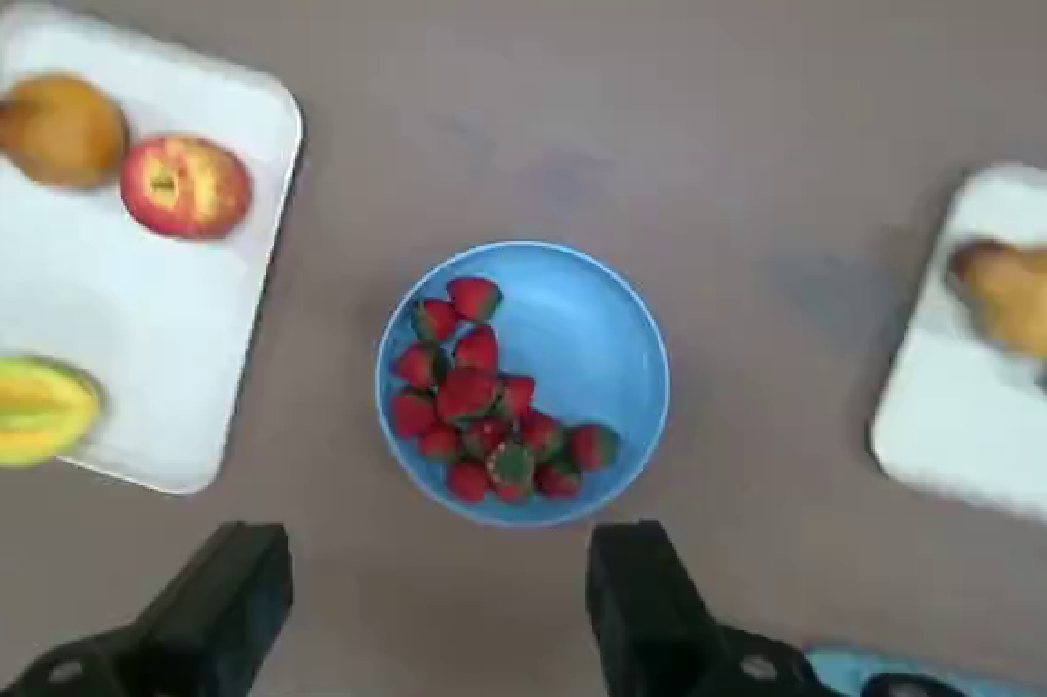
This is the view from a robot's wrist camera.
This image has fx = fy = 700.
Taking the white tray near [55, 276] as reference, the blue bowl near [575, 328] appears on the right side in the photo.
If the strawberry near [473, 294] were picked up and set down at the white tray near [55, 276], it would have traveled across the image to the left.
